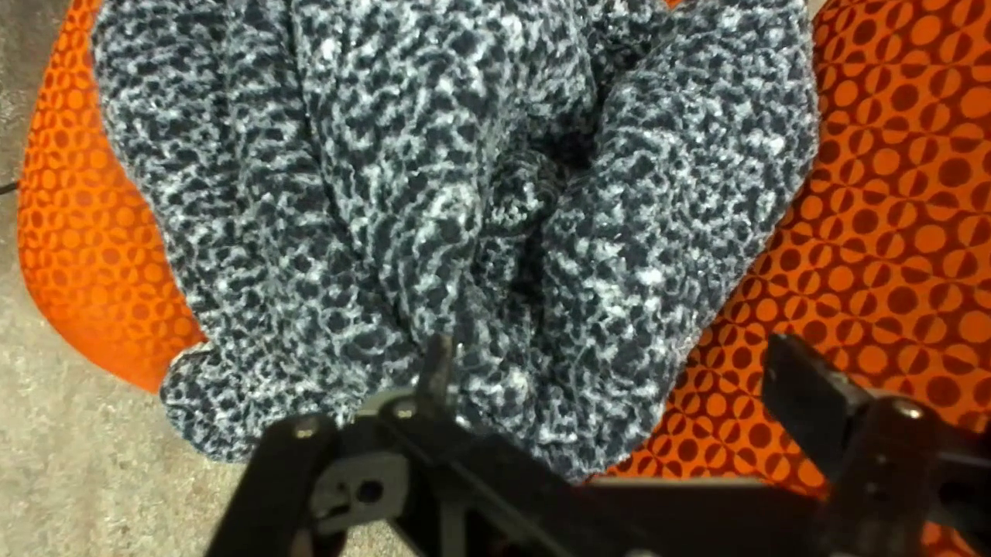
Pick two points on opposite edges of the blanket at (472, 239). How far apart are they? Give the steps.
True size: about 31.2 cm
Edge pixels: (163, 239), (766, 239)
Apparent size = 766 - 163 = 603 px
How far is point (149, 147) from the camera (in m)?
0.30
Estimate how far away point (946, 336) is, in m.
0.24
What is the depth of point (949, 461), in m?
0.11
